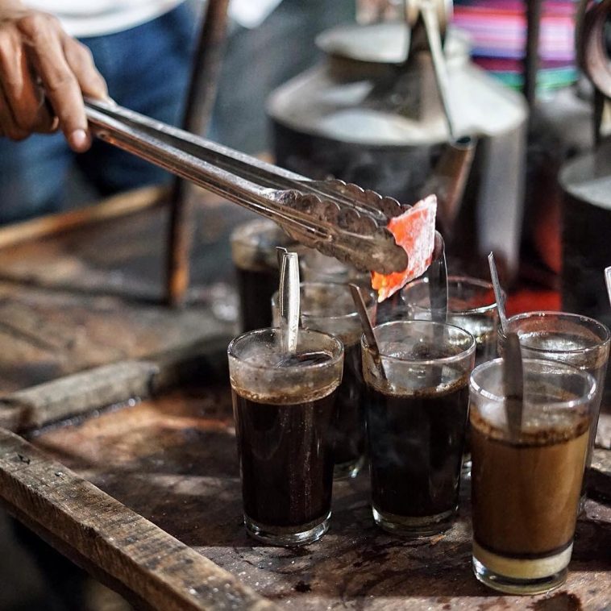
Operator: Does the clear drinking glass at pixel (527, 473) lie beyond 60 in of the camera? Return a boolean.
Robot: False
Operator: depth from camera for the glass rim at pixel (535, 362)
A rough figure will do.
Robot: 32 in.
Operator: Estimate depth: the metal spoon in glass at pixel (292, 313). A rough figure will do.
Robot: 34 in.
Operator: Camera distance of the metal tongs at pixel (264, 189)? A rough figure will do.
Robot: 34 in.
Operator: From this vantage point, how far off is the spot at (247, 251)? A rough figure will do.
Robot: 42 in.
